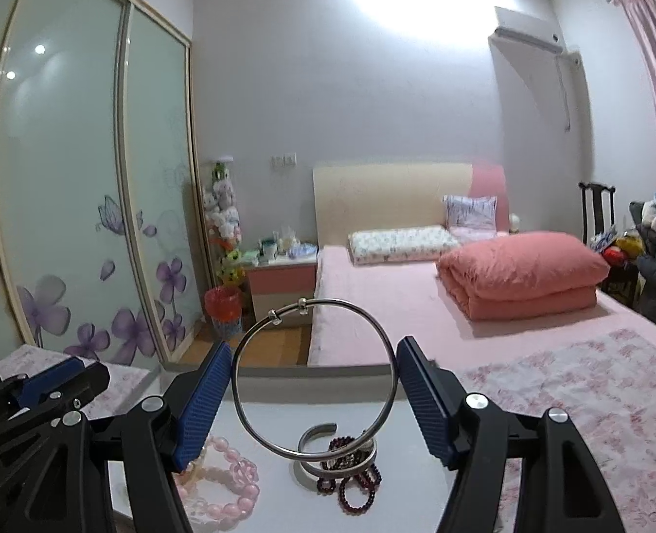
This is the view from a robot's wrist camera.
1. How much greater is the camera distance to the surface at column 203, row 97 than to the surface at column 105, row 92?
The surface at column 203, row 97 is farther by 0.90 meters.
2. What's the distance to the surface at column 343, row 177 from the camera position?
Estimated at 1.98 meters.
3. I want to know how far the surface at column 383, row 391 is from the camera.
The depth is 0.29 meters.
4. Need depth of the surface at column 165, row 279 from the camera.
About 1.58 meters.
